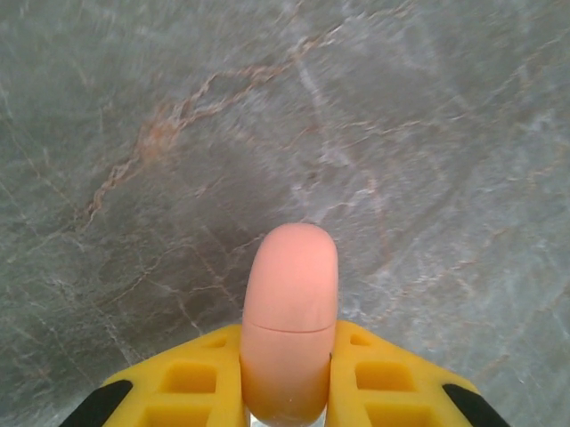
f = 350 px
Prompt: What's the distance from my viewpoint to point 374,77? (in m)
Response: approximately 0.149 m

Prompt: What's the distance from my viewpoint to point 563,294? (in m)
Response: approximately 0.199 m

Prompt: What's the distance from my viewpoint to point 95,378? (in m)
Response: approximately 0.103 m

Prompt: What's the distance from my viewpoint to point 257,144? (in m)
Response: approximately 0.126 m

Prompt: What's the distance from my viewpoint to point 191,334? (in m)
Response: approximately 0.114 m

